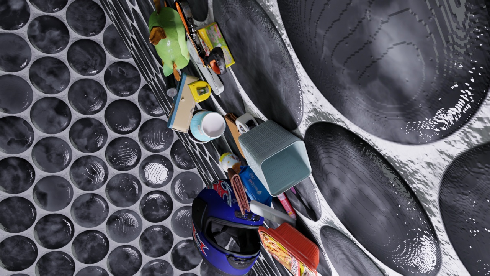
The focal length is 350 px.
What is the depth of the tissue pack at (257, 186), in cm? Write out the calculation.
Endpoints: (241, 166), (270, 206)
True size ≈ 14.9 cm
Size in pixels = √((270 − 241)² + (206 − 166)²) = 49 px
Distance = focal length × true size ÷ size in pixels = 350 × 14.9 ÷ 49 = 106.4 cm
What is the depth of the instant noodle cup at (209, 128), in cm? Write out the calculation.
Endpoints: (189, 126), (225, 126)
True size ≈ 11.1 cm
Size in pixels = 225 − 189 = 36 px
Distance = focal length × true size ÷ size in pixels = 350 × 11.1 ÷ 36 = 107.9 cm
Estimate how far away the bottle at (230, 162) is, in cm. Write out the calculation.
Endpoints: (219, 162), (241, 162)
True size ≈ 7.2 cm
Size in pixels = 241 − 219 = 22 px
Distance = focal length × true size ÷ size in pixels = 350 × 7.2 ÷ 22 = 114.5 cm
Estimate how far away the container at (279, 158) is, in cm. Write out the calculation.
Endpoints: (259, 124), (294, 186)
True size ≈ 13.2 cm
Size in pixels = √((294 − 259)² + (186 − 124)²) = 71 px
Distance = focal length × true size ÷ size in pixels = 350 × 13.2 ÷ 71 = 65.1 cm
